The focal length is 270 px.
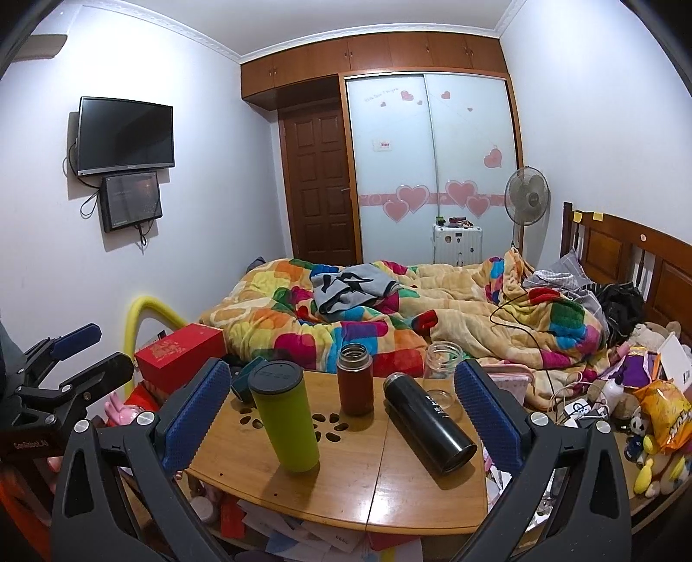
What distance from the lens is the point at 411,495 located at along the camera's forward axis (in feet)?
0.90

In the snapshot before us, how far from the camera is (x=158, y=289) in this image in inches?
54.14

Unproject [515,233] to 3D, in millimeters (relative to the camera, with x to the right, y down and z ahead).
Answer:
(1474, -452, 1859)

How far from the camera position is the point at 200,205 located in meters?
1.75

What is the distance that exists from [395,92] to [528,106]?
1170 millimetres

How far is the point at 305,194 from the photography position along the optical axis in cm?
299.6

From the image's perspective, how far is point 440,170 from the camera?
2030 mm

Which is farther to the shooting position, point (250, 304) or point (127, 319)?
point (127, 319)

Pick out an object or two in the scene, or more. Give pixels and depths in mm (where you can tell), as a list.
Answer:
- brown bottle [355,378]: 412 mm
- black flask [427,422]: 345 mm
- clear jar [441,372]
- table [302,497]: 285 mm

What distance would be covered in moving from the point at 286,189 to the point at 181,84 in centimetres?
182.6

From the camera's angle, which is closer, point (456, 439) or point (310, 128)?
point (456, 439)

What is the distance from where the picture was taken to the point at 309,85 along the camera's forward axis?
205.1 cm

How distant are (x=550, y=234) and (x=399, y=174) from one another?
1.36 m

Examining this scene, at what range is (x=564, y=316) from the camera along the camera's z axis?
0.61m

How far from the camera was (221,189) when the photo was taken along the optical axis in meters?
1.98

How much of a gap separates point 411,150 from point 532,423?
238.5cm

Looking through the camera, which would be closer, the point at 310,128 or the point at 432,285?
the point at 432,285

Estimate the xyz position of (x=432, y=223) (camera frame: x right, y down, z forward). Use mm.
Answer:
(817, -562, 2211)
